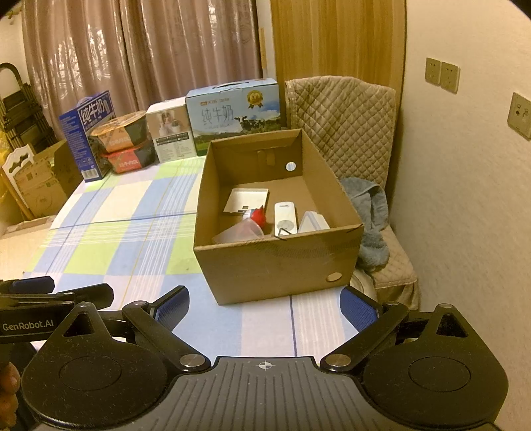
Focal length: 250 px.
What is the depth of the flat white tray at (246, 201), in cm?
56.9
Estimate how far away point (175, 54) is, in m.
1.281
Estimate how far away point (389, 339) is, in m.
0.066
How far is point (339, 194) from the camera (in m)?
0.365
